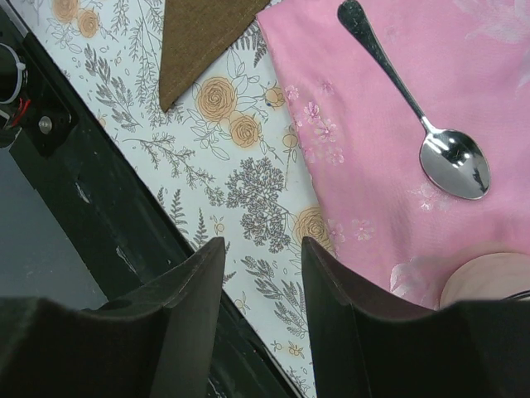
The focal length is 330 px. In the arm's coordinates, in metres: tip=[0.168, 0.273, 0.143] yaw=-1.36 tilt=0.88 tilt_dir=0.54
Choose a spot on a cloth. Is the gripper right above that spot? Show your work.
Cloth: at (403, 234)
Where the gripper would land: (320, 218)
Offset right in the image ≈ 0.064 m
Offset up in the image ≈ -0.008 m
Image right, in the arm's axes = (cos(yaw), sin(yaw)) = (cos(-1.36), sin(-1.36)) = (0.209, -0.978)
Image up, in the arm's axes = (-sin(yaw), cos(yaw)) = (0.978, 0.209)
Move = offset right · image right + offset up · image up = 0.064 · (0.209, -0.978) + (-0.008) · (0.978, 0.209) = (0.006, -0.064) m
Target = tip + move = (0.168, 0.273) + (0.006, -0.064) = (0.174, 0.209) m
Distance to move = √(0.006² + (-0.064)²) = 0.064 m
Lined up (within 0.02 m)? 0.064 ≥ 0.02, so no
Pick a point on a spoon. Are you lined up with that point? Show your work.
Spoon: at (453, 162)
Where the gripper would land: (320, 218)
Offset right in the image ≈ 0.093 m
Offset up in the image ≈ 0.043 m
Image right, in the arm's axes = (cos(yaw), sin(yaw)) = (cos(-1.36), sin(-1.36)) = (0.209, -0.978)
Image up, in the arm's axes = (-sin(yaw), cos(yaw)) = (0.978, 0.209)
Move = offset right · image right + offset up · image up = 0.093 · (0.209, -0.978) + 0.043 · (0.978, 0.209) = (0.061, -0.082) m
Target = tip + move = (0.168, 0.273) + (0.061, -0.082) = (0.229, 0.191) m
Distance to move = √(0.061² + (-0.082)²) = 0.102 m
Lined up (within 0.02 m)? 0.102 ≥ 0.02, so no
